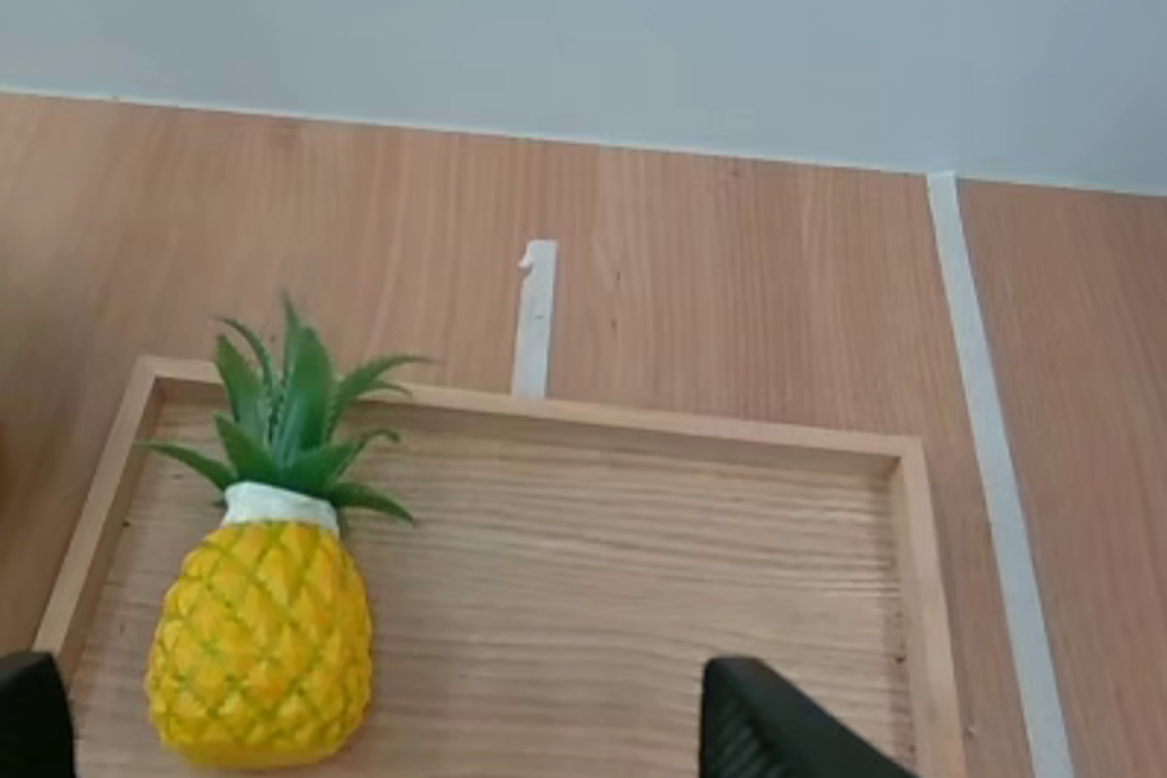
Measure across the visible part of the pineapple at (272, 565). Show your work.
Physical size: about 12.7 cm
Opposite edges: (261, 768), (287, 300)
Apparent size = sqrt((287 - 261)^2 + (768 - 300)^2) = 469 px
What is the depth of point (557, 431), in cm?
37.1
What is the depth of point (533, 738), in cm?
32.1
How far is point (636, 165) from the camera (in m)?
0.468
